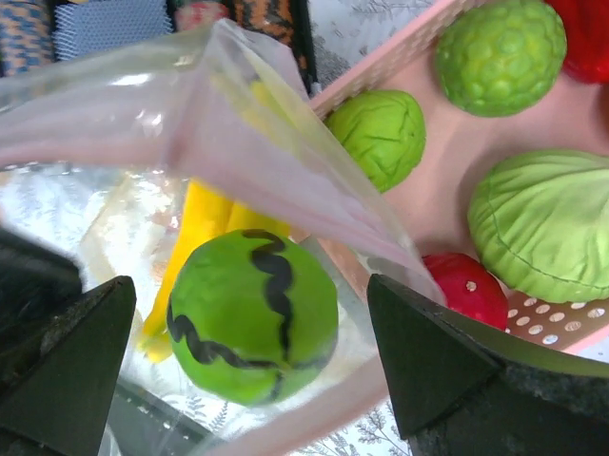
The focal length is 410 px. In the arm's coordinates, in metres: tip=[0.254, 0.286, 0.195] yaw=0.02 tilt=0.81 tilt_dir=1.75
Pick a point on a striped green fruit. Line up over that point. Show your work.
Striped green fruit: at (235, 275)
Going straight down, the gripper lands at: (256, 276)
Offset right in the image ≈ -0.008 m
Offset up in the image ≈ -0.001 m
Image right, in the arm's axes = (cos(yaw), sin(yaw)) = (cos(0.02), sin(0.02)) = (1.000, 0.020)
Image up, in the arm's axes = (-sin(yaw), cos(yaw)) = (-0.020, 1.000)
Move = offset right × image right + offset up × image up = -0.008 × (1.000, 0.020) + (-0.001) × (-0.020, 1.000) = (-0.008, -0.001) m
Target = tip + move = (0.254, 0.286) + (-0.008, -0.001) = (0.246, 0.285) m
Distance to move = √((-0.008)² + (-0.001)²) = 0.008 m
Already lined up (within 0.02 m)? 0.008 < 0.02, so yes
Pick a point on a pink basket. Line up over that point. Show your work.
Pink basket: at (454, 180)
Going straight down, the gripper lands at: (256, 276)
Offset right in the image ≈ 0.125 m
Offset up in the image ≈ 0.044 m
Image right, in the arm's axes = (cos(yaw), sin(yaw)) = (cos(0.02), sin(0.02)) = (1.000, 0.020)
Image up, in the arm's axes = (-sin(yaw), cos(yaw)) = (-0.020, 1.000)
Move = offset right × image right + offset up × image up = 0.125 × (1.000, 0.020) + 0.044 × (-0.020, 1.000) = (0.124, 0.046) m
Target = tip + move = (0.254, 0.286) + (0.124, 0.046) = (0.378, 0.332) m
Distance to move = √(0.124² + 0.046²) = 0.132 m
Already lined up (within 0.02 m)? 0.132 ≥ 0.02, so no
